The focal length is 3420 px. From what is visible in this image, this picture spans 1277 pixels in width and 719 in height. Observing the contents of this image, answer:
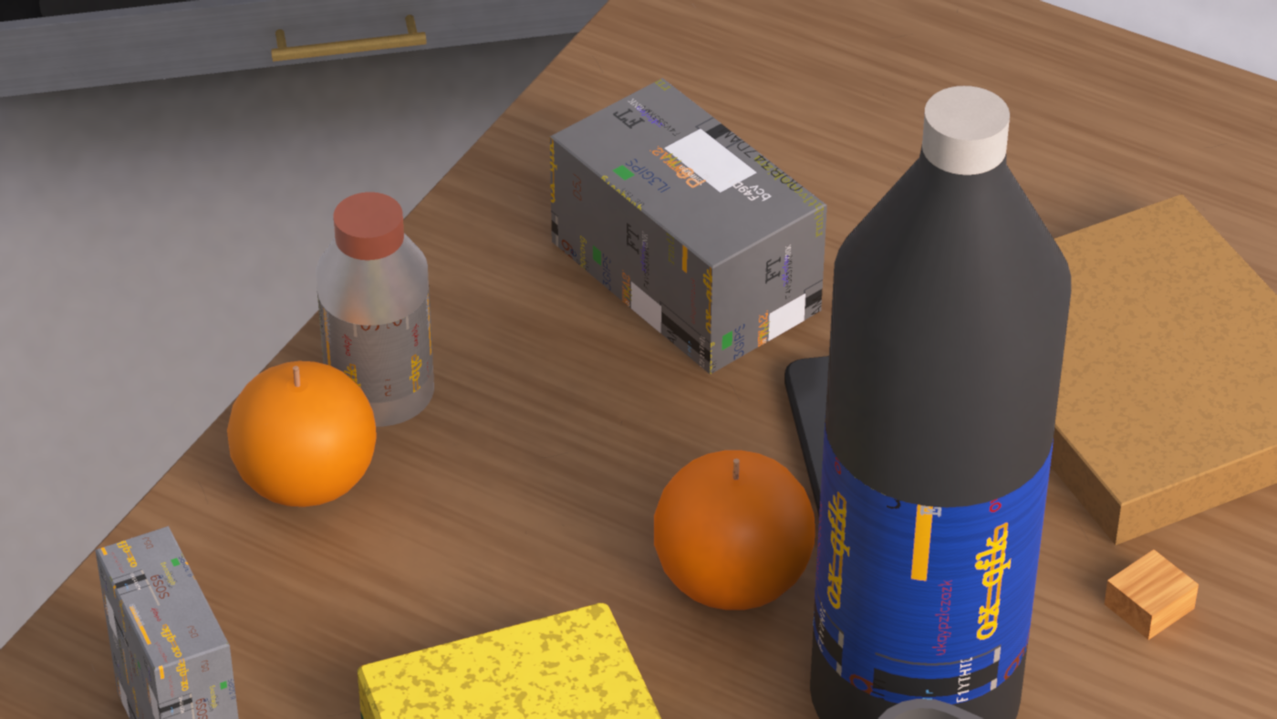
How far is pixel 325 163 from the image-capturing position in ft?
10.083

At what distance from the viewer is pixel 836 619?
1.360 metres

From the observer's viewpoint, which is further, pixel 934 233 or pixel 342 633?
pixel 342 633

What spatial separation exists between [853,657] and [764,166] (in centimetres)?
28.9

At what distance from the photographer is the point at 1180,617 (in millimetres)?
1455

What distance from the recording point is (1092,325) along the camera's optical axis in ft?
5.077

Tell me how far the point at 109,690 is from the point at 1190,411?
0.485m

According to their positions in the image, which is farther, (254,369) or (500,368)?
(254,369)

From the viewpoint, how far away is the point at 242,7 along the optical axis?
296.3 centimetres

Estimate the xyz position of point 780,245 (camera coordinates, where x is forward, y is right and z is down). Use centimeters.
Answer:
(153.9, 6.4, -5.1)

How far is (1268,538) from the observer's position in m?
1.488

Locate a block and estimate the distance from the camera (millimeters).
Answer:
[1151, 594], 1444 millimeters

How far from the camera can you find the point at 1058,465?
151.1 centimetres

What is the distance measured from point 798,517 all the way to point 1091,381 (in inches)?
6.83

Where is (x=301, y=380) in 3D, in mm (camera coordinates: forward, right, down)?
(1472, -145, 9)

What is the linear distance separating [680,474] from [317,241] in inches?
62.72

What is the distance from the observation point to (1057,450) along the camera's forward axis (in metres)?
1.507

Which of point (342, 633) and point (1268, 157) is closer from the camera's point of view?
point (342, 633)
